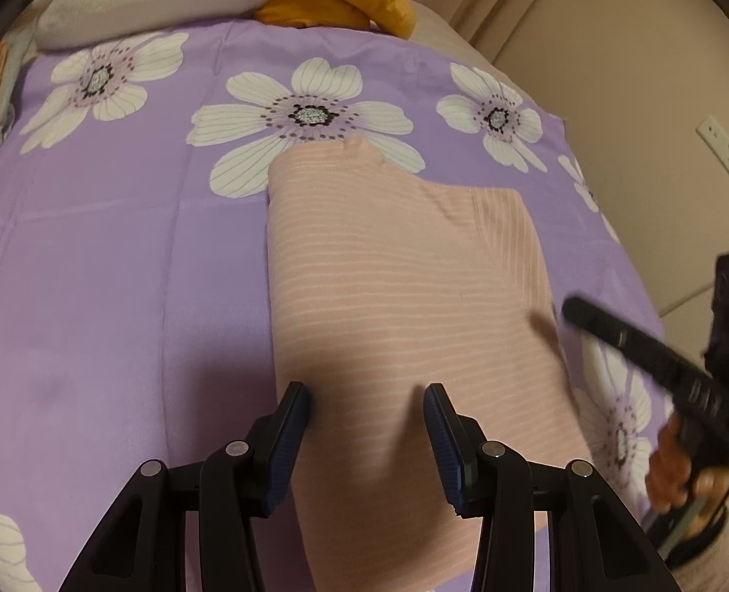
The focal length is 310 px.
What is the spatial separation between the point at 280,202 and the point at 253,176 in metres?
0.073

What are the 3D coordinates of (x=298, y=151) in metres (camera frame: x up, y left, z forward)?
(0.090, 0.041, 0.173)

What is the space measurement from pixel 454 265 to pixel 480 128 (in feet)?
1.187

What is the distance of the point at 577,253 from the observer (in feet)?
1.062

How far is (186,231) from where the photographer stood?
16.4cm

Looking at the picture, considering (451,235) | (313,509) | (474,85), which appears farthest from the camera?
(474,85)

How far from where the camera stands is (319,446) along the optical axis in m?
0.106

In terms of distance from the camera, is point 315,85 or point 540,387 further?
point 315,85

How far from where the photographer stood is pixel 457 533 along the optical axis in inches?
3.85

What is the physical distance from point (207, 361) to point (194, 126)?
0.217 meters

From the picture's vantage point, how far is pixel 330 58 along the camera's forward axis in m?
0.303

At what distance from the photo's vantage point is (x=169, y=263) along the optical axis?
151 millimetres

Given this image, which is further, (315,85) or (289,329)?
(315,85)

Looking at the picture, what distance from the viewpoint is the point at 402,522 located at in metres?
0.096

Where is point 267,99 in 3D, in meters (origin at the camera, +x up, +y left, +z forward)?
(0.209, 0.103, 0.266)

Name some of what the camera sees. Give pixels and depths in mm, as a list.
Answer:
- purple flowered bedspread (123, 270): 138 mm

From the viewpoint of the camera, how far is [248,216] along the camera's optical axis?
0.608 feet

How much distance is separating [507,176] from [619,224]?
0.721 m
